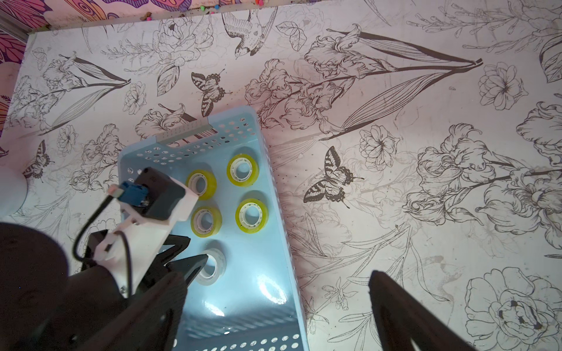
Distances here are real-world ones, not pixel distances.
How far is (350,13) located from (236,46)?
20.5cm

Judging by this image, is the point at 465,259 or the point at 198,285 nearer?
the point at 465,259

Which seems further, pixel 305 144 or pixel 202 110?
pixel 202 110

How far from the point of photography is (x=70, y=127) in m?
0.423

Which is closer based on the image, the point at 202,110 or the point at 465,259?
the point at 465,259

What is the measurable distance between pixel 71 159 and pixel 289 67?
1.554 feet

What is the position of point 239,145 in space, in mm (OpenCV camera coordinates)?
(-62, -42, 330)

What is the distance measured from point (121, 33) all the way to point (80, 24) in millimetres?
136

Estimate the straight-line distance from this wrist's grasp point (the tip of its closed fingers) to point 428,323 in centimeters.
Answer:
5.8

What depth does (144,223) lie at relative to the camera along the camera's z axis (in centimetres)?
18.5

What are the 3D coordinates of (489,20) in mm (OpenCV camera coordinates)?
(313, -207, 288)

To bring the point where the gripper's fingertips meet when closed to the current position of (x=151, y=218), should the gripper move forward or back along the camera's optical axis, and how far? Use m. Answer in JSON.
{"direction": "forward", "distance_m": 0.096}

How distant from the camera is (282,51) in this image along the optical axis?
1.144 ft

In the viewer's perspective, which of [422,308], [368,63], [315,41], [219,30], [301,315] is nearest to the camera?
[422,308]

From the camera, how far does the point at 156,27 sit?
41.6 cm

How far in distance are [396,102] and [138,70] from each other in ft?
1.606

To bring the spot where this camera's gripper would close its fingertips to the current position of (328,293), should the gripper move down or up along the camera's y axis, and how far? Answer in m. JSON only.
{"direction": "down", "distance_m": 0.107}

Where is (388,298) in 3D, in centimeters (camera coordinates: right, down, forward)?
(4.6, 4.8, 8.0)

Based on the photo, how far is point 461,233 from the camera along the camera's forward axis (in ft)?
0.842

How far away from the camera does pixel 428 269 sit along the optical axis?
0.846ft

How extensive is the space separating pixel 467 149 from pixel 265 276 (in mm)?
329

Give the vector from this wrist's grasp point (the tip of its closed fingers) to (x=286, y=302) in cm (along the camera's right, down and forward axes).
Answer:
(1.4, 12.4, 19.0)

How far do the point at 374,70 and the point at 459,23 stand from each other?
13.5cm

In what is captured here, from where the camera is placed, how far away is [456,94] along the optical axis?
28.2cm

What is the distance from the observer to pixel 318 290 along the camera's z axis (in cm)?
27.9

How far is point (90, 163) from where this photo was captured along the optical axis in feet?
1.302

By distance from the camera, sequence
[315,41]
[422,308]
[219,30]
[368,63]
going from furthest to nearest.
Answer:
[219,30] > [315,41] > [368,63] > [422,308]
